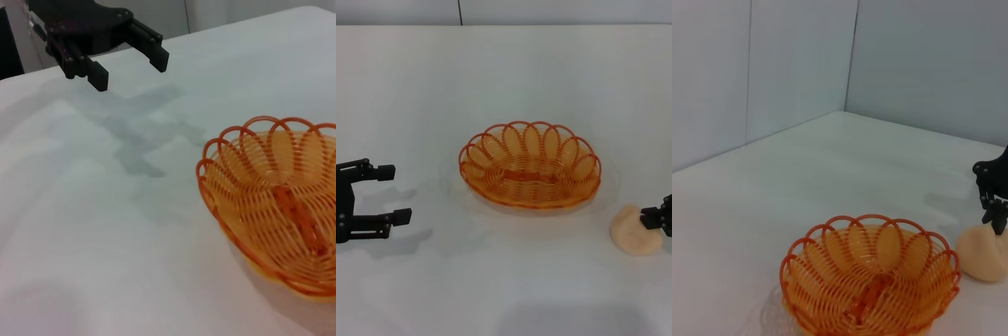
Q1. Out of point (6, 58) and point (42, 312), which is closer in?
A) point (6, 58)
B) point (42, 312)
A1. B) point (42, 312)

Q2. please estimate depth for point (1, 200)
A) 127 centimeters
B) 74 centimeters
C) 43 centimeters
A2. C) 43 centimeters

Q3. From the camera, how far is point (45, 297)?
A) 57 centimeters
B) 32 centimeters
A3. B) 32 centimeters

